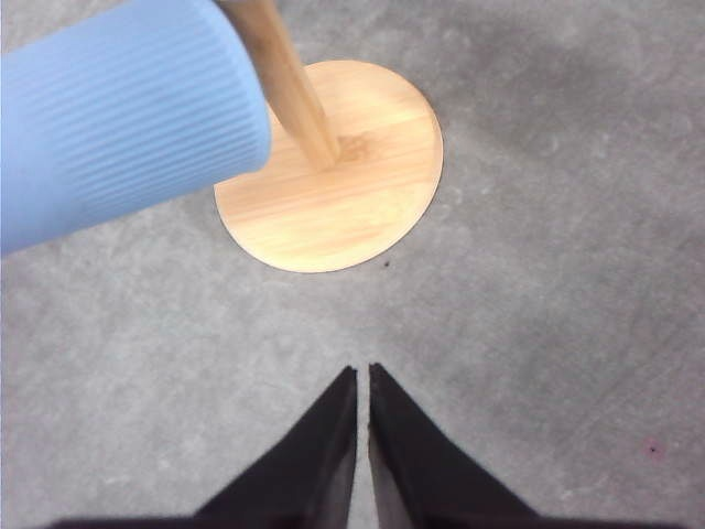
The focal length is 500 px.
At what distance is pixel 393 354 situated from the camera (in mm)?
271

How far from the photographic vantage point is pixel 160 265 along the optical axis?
1.073 ft

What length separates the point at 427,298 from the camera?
278 mm

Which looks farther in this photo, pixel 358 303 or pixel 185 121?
pixel 358 303

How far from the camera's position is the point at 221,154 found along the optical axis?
0.157 meters

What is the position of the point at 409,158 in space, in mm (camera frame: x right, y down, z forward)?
(28, -62, 296)

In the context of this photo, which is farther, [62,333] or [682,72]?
[62,333]

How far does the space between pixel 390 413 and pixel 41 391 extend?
0.997 feet

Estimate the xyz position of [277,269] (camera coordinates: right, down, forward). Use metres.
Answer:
(-0.052, 0.004, 0.306)

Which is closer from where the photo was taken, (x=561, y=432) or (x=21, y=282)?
(x=561, y=432)

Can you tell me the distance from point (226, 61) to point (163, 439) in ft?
0.735

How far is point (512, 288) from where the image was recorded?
269 mm

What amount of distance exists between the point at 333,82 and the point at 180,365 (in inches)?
8.00

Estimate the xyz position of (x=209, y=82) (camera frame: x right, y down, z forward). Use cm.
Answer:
(-4.4, -5.2, 14.4)

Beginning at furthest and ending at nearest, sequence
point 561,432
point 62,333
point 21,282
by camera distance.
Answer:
point 21,282
point 62,333
point 561,432

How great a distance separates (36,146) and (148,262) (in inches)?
7.78

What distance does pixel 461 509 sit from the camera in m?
0.068

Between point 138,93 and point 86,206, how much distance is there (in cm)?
4.0

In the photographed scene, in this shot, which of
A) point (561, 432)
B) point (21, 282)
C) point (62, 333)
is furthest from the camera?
point (21, 282)

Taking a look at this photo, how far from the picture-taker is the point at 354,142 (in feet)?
1.007

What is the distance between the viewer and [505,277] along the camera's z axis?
0.272 m

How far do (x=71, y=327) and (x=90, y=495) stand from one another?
10.5 centimetres

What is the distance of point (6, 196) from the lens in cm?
14.4
